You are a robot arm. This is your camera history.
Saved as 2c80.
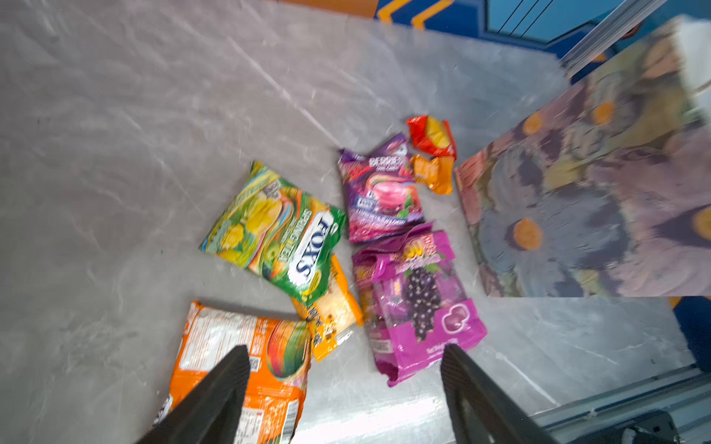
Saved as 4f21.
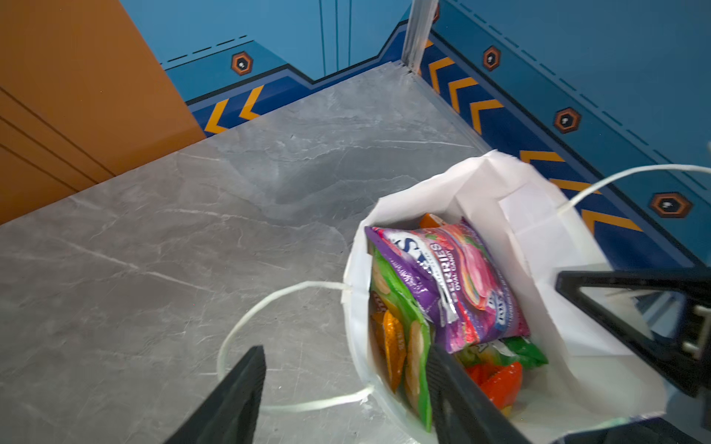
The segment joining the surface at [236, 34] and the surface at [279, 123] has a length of 174 millimeters.
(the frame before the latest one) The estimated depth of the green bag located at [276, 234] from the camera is 312 millimeters.
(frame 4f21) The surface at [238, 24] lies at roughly 460 millimeters from the camera.
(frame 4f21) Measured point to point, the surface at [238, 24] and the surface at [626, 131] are 688 millimeters apart.
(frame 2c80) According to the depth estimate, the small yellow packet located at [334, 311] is 317 millimeters from the camera.
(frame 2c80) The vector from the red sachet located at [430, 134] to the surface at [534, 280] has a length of 257 millimeters.
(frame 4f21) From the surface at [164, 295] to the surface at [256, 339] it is 179 millimeters.
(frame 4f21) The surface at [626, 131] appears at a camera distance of 405 millimeters.
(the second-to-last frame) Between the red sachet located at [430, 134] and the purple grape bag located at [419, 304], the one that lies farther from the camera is the red sachet.
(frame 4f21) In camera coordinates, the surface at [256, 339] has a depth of 401 millimeters.
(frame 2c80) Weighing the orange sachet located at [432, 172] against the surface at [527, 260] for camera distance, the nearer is the surface at [527, 260].
